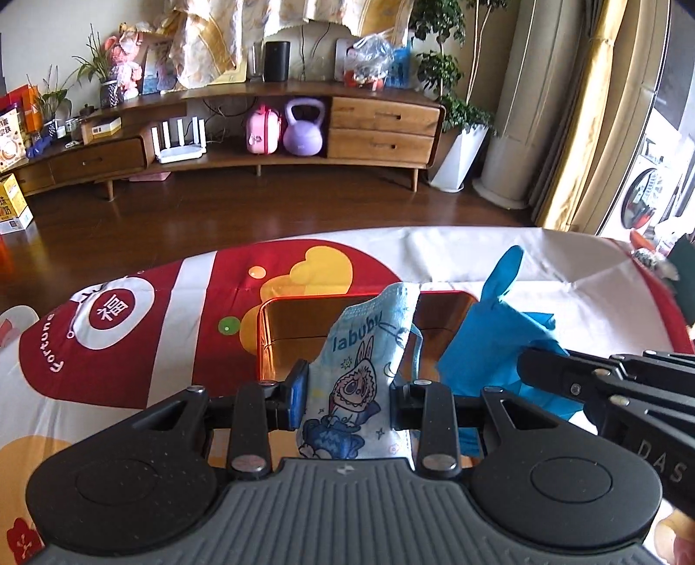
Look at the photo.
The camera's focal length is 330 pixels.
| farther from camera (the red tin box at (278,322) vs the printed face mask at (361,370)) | the red tin box |
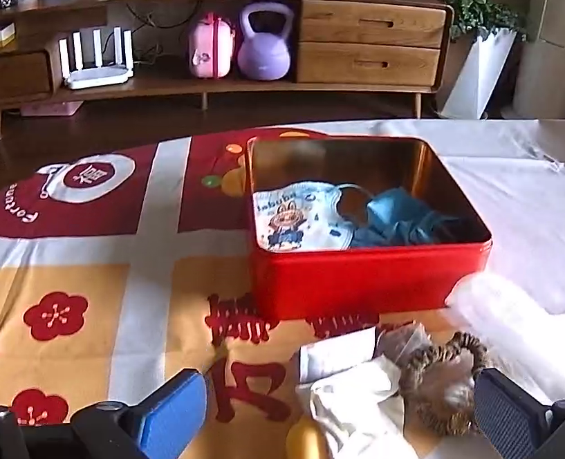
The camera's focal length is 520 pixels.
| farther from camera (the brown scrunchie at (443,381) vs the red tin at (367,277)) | the red tin |
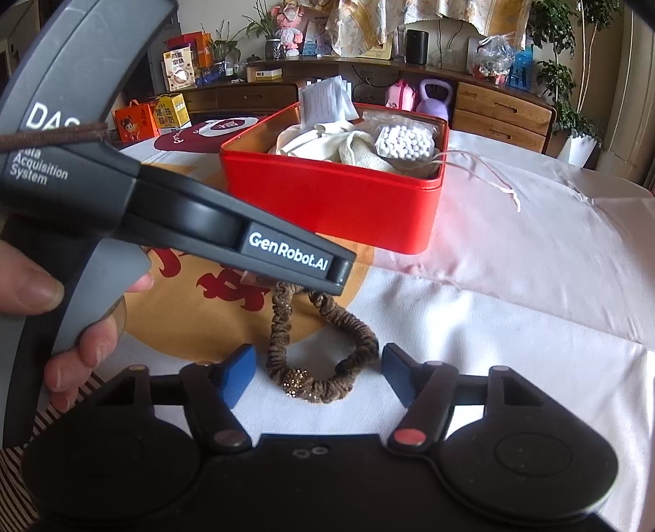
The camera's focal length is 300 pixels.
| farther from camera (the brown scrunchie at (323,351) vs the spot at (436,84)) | the spot at (436,84) |
